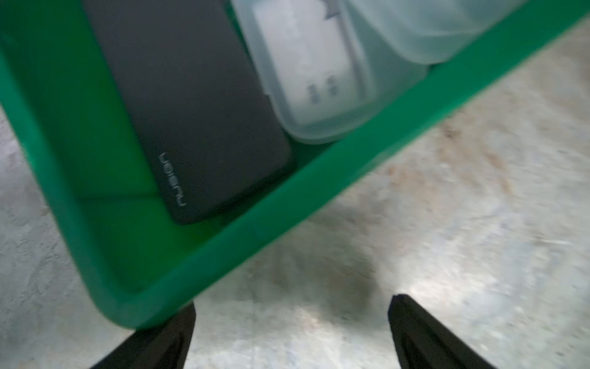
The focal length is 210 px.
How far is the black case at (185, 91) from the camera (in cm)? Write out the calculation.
True size ≈ 7.2 cm
Endpoints: (128, 115), (251, 64)
Apparent size = √((251 - 128)² + (115 - 64)²) = 133 px
Distance = focal length · true size / apparent size = 210 · 7.2 / 133 = 11.4 cm
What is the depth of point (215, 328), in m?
0.132
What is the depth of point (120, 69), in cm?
11.5
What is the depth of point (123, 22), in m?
0.116
